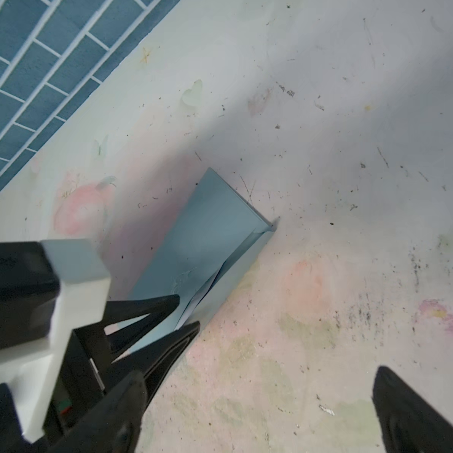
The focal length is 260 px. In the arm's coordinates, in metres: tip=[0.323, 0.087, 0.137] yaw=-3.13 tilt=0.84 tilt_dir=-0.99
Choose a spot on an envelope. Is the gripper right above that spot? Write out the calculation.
Envelope: pixel (212, 233)
Spot straight below the gripper: (336, 335)
Gap right in the picture ≈ -0.122 m
Gap up in the picture ≈ 0.088 m
Picture right, in the arm's axes = (cos(yaw), sin(yaw)) = (cos(-3.13), sin(-3.13)) = (-1.000, -0.012)
Picture up, in the arm's axes = (-sin(yaw), cos(yaw)) = (0.012, -1.000)
Move = gap right × picture right + gap up × picture up = -0.122 × (-1.000, -0.012) + 0.088 × (0.012, -1.000) = (0.123, -0.087) m
New position = tip + move = (0.323, 0.087) + (0.123, -0.087) = (0.446, 0.000) m
Length of the move = √(0.123² + (-0.087)²) = 0.151 m
Lined up (within 0.02 m)? 0.151 ≥ 0.02, so no
